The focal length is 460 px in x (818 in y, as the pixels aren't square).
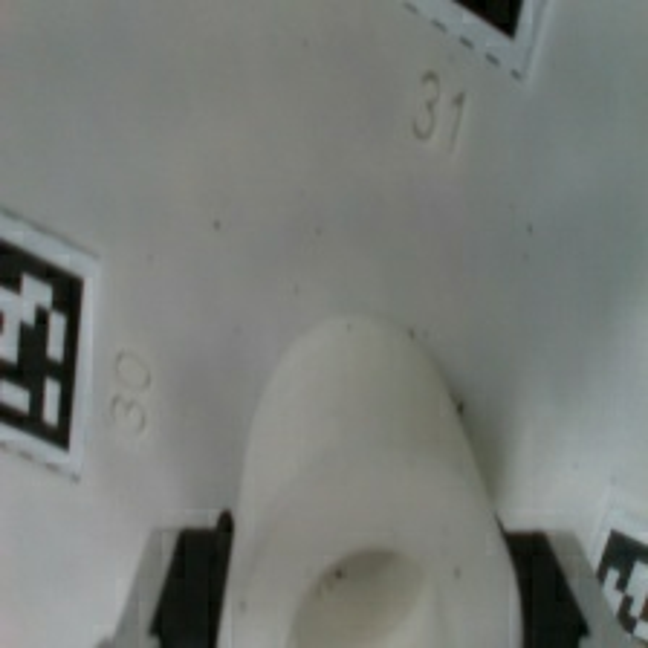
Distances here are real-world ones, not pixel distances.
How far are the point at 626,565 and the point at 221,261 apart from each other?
9.6cm

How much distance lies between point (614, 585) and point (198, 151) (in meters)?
0.10

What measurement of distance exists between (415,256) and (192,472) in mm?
50

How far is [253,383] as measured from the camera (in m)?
0.09

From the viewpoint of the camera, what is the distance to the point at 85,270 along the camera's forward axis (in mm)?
81

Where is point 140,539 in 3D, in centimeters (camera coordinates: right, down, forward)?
(-3.8, 2.5, 9.2)

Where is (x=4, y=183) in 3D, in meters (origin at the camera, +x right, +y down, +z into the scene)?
(-0.055, -0.013, 0.077)

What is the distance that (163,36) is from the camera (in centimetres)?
7.5

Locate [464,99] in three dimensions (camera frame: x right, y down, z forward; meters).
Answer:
(0.024, -0.022, 0.081)

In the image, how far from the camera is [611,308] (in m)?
0.09

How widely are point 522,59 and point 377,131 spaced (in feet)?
0.09

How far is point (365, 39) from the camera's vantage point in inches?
3.05

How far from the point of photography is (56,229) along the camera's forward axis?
0.08 metres

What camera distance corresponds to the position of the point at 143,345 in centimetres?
8.5

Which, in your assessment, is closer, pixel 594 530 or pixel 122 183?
pixel 122 183

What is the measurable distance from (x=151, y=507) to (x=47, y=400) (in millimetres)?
22

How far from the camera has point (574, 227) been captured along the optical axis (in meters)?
0.09

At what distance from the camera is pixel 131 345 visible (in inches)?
3.33

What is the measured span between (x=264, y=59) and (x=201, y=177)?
0.052ft
